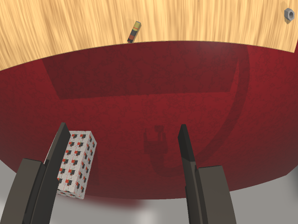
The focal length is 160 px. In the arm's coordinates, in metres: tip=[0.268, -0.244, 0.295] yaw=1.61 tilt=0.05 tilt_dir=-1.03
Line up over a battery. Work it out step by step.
Battery: at (133, 31)
Spot straight below the gripper: (138, 31)
Offset right in the image ≈ -0.008 m
Offset up in the image ≈ 0.002 m
Image right, in the arm's axes = (cos(yaw), sin(yaw)) = (cos(1.61), sin(1.61)) = (-0.039, 0.999)
Image up, in the arm's axes = (-sin(yaw), cos(yaw)) = (-0.999, -0.039)
Move = offset right · image right + offset up · image up = -0.008 · (-0.039, 0.999) + 0.002 · (-0.999, -0.039) = (-0.002, -0.008) m
New position = tip + move = (0.268, -0.244) + (-0.002, -0.008) = (0.266, -0.252) m
Length of the move = √((-0.002)² + (-0.008)²) = 0.008 m
Lined up already (within 0.02 m)? 0.008 < 0.02, so yes
